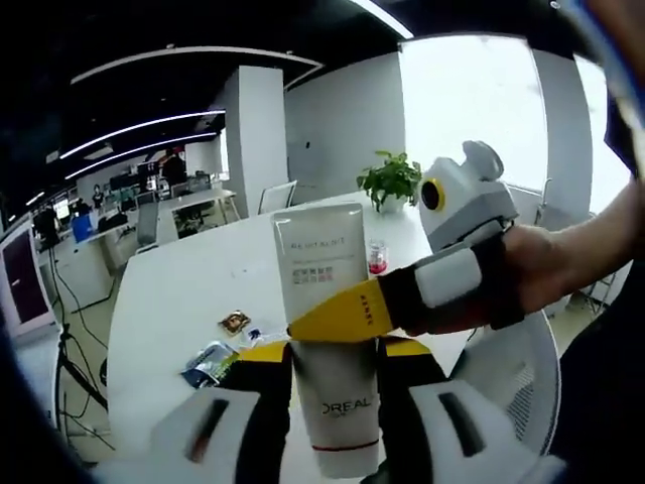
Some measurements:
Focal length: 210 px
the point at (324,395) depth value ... 9 centimeters
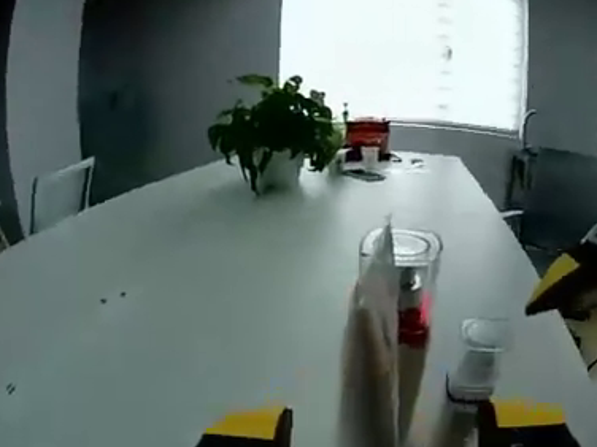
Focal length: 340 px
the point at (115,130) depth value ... 297 centimeters
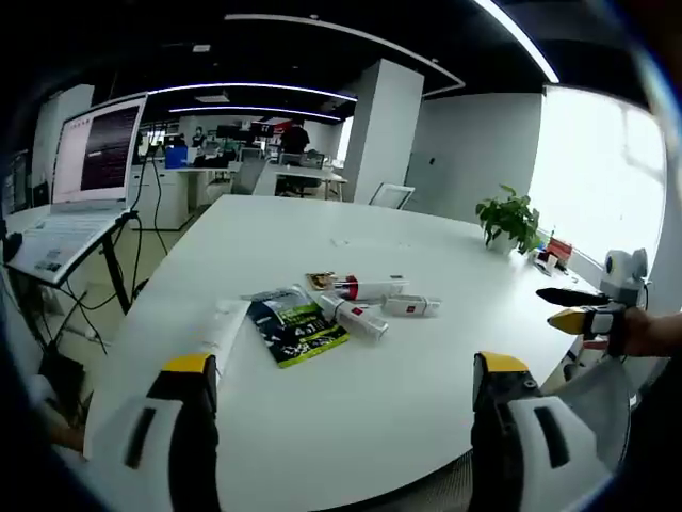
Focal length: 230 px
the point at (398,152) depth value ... 287 centimeters
